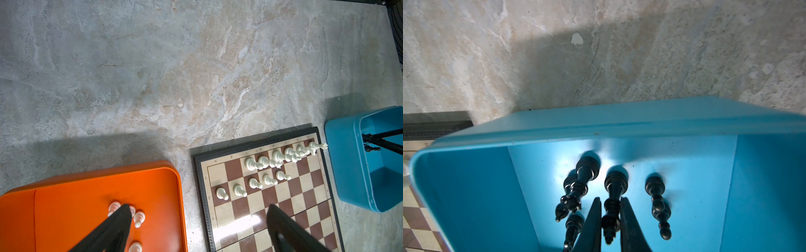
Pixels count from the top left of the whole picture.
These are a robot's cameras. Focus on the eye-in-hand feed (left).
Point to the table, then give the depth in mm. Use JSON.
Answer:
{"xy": [152, 76], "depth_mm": 240}

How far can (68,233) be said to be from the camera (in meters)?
0.189

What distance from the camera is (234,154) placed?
0.251m

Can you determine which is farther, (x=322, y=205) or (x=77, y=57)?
(x=322, y=205)

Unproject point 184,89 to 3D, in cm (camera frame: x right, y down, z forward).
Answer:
(-2.6, -6.8, 25.3)

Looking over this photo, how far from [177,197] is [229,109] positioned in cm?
17.4

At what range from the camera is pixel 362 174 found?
0.281 m

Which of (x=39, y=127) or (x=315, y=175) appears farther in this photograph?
(x=315, y=175)

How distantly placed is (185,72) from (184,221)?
0.218m

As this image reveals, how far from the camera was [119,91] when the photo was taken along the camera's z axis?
224 millimetres

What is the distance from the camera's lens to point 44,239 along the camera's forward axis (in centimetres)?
18.2

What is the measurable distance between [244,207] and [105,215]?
0.218 metres

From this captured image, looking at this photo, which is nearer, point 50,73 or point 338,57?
point 50,73

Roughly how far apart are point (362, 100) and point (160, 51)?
0.531 m

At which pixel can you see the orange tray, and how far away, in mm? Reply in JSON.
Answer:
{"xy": [87, 185], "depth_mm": 199}

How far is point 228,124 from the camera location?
271mm

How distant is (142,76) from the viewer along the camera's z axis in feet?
0.773

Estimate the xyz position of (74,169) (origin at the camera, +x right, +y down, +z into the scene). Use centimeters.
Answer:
(-17.5, 5.3, 20.1)

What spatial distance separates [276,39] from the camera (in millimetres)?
321
